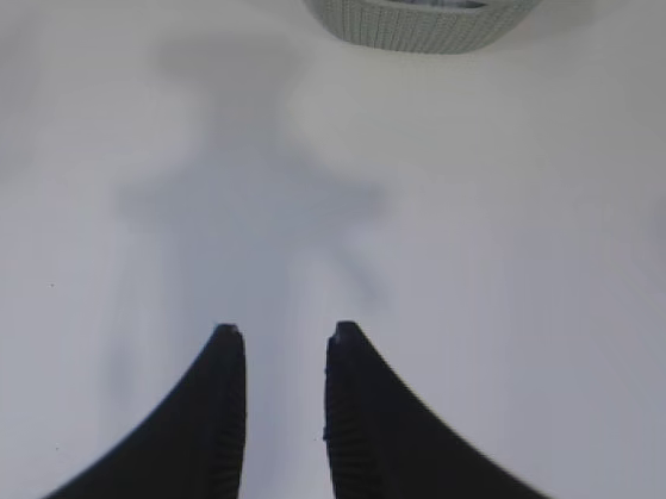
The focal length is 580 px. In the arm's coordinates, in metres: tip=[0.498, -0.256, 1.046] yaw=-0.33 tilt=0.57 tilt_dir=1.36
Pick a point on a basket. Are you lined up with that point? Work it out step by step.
Basket: at (440, 13)
Spot straight below the gripper: (303, 311)
Gap right in the image ≈ 0.078 m
Gap up in the image ≈ 0.163 m
Image right, in the arm's axes = (cos(yaw), sin(yaw)) = (cos(-0.33), sin(-0.33)) = (0.946, -0.324)
Image up, in the arm's axes = (-sin(yaw), cos(yaw)) = (0.324, 0.946)
Move = gap right × image right + gap up × image up = 0.078 × (0.946, -0.324) + 0.163 × (0.324, 0.946) = (0.127, 0.129) m
Goal = tip + move = (0.498, -0.256) + (0.127, 0.129) = (0.625, -0.127) m
Length of the move = √(0.127² + 0.129²) = 0.181 m
Lined up (within 0.02 m)? 0.181 ≥ 0.02, so no
